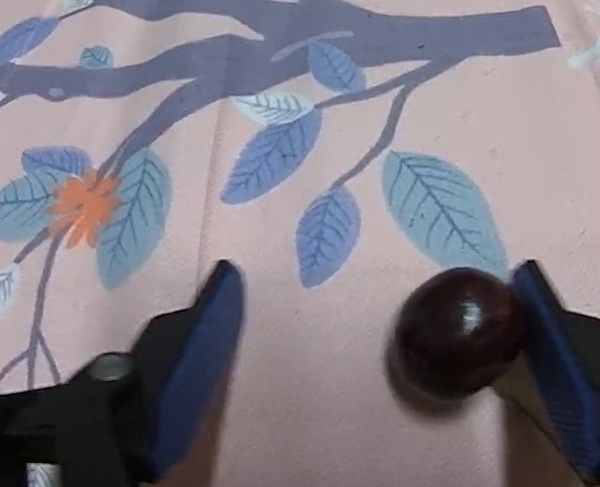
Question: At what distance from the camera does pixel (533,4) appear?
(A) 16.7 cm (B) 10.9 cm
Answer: A

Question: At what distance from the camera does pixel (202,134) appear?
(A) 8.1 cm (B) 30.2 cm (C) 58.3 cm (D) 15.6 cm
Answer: D

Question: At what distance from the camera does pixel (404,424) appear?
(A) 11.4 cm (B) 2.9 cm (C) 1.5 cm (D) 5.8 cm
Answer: A

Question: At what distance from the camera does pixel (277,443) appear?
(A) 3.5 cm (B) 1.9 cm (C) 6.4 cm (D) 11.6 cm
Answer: D

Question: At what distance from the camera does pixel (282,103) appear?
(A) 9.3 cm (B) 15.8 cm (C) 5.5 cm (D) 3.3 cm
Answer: B

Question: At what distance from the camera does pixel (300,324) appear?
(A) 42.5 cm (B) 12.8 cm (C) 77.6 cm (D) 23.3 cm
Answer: B

